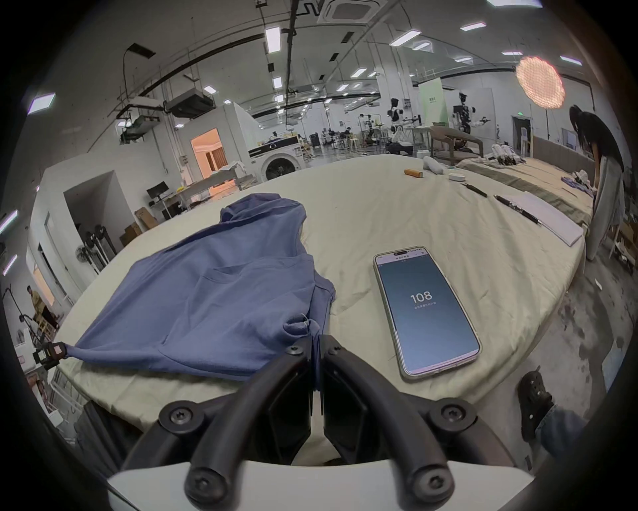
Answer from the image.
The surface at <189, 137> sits 4.88 meters from the camera.
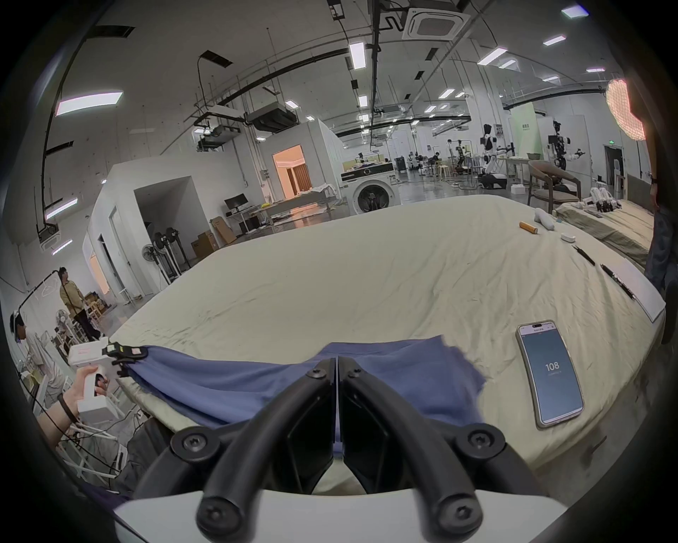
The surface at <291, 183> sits 7.02 meters from the camera.
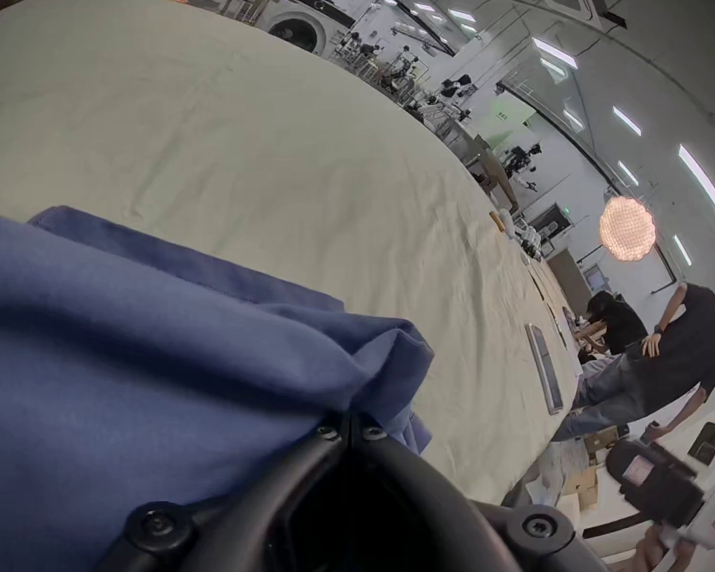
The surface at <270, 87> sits 0.27 meters from the camera.
